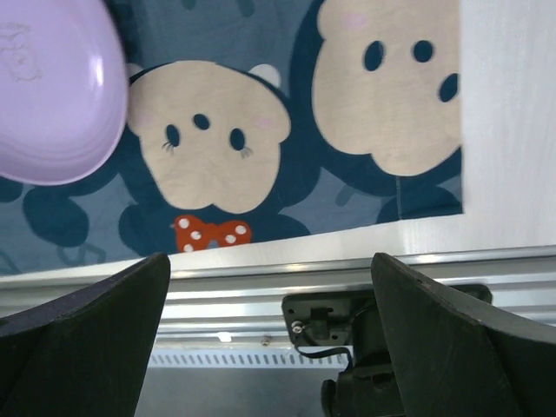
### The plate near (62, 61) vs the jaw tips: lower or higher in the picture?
Higher

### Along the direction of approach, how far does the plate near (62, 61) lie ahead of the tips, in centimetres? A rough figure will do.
Roughly 17 centimetres

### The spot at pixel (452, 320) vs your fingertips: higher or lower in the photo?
Lower

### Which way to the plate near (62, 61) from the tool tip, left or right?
Left

